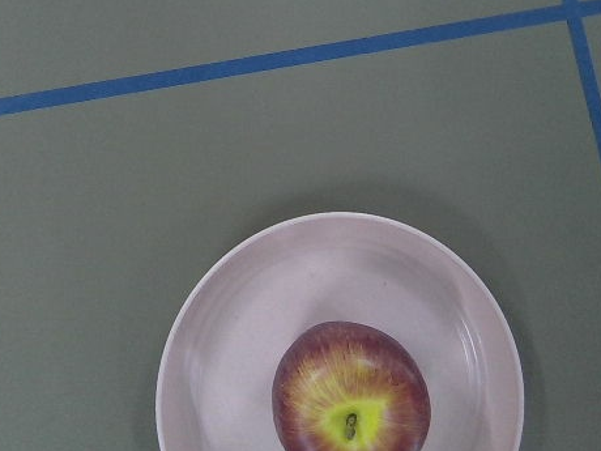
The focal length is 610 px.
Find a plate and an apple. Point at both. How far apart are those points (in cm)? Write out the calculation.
Plate: pixel (233, 350), depth ~ 34.6 cm
Apple: pixel (353, 398), depth ~ 28.2 cm
Difference across the image ~ 6.0 cm
Depth difference = 34.6 - 28.2 = 6.4 cm
Total distance = sqrt(difference across the image**2 + depth difference**2) = sqrt(6.0**2 + 6.4**2) = 8.8 cm
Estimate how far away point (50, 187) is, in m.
0.355
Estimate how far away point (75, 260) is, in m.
0.352
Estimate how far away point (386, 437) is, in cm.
28.1
